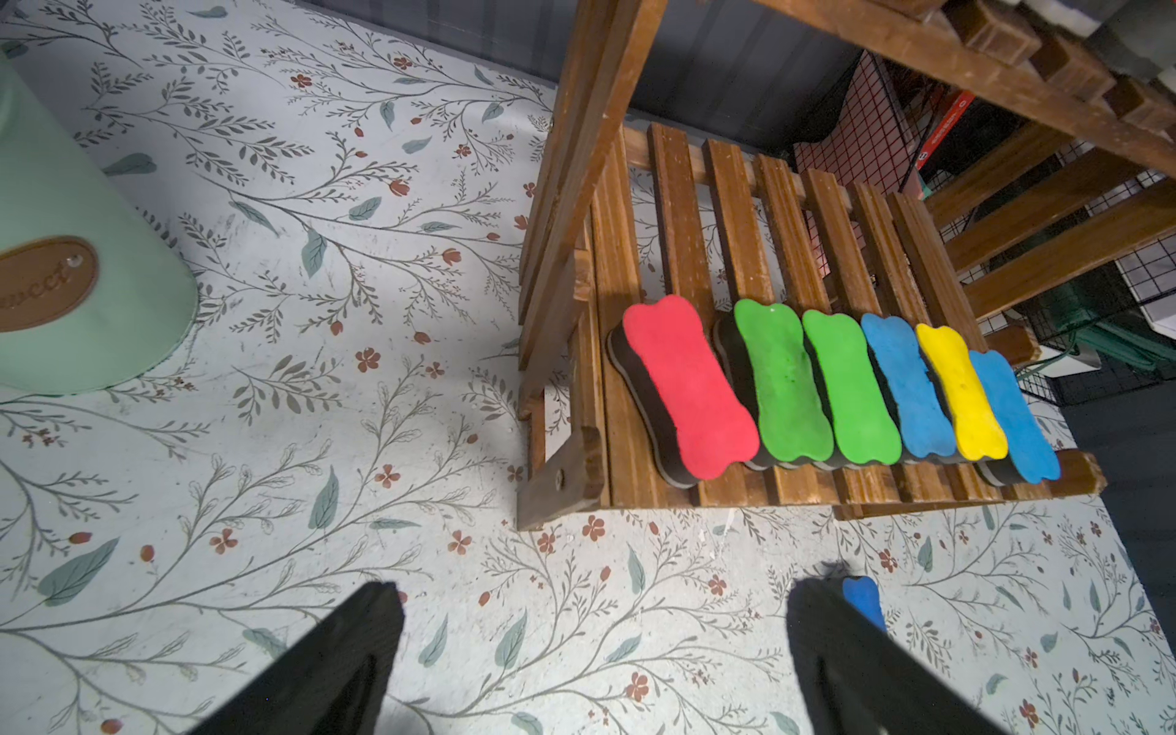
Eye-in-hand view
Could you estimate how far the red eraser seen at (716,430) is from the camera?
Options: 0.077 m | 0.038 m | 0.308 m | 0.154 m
0.154 m

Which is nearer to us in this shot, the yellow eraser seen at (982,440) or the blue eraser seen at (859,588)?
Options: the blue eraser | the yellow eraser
the yellow eraser

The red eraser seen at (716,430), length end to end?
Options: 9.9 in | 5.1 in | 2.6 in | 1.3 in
2.6 in

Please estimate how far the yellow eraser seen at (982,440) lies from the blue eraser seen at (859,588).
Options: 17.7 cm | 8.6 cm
17.7 cm

